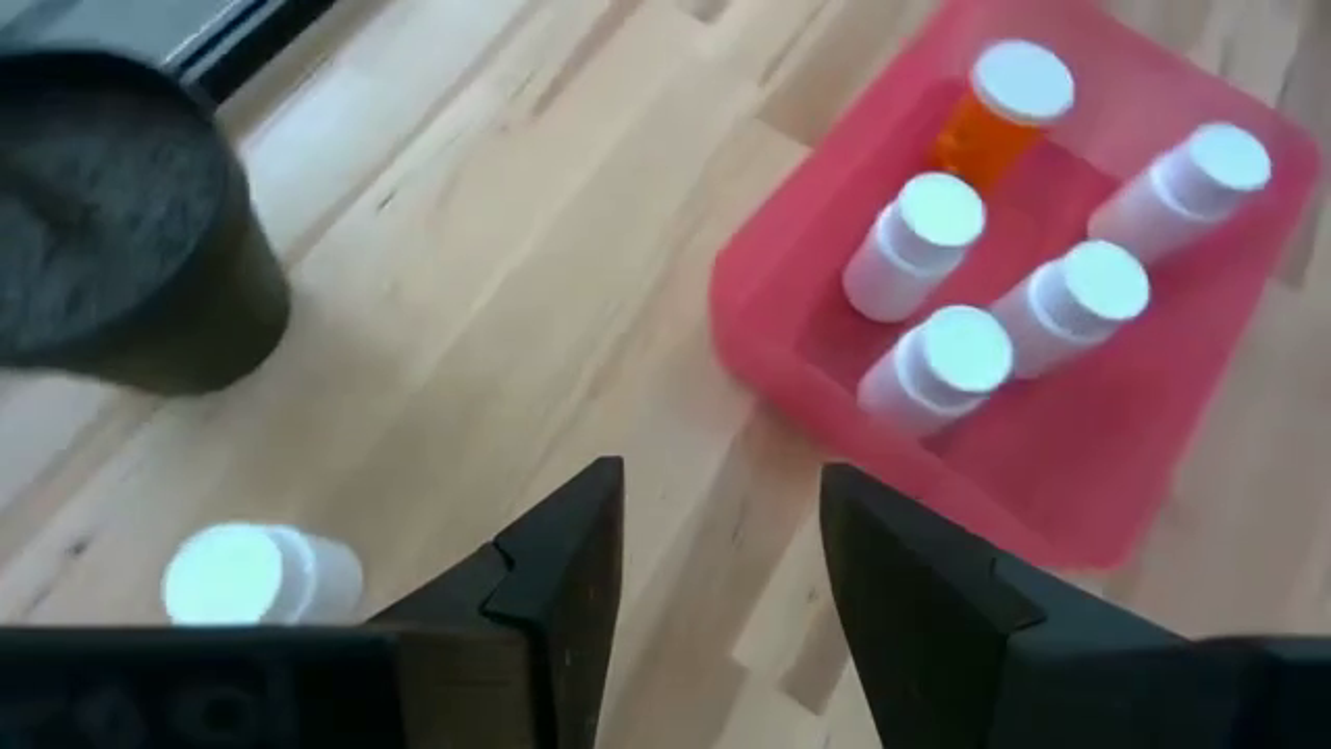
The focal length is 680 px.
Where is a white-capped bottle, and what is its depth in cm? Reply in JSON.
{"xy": [926, 229], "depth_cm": 27.0}
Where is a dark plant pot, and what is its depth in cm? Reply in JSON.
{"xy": [188, 340], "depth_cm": 24.8}
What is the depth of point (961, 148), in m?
0.34
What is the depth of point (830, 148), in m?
0.30
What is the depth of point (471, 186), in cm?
34.8
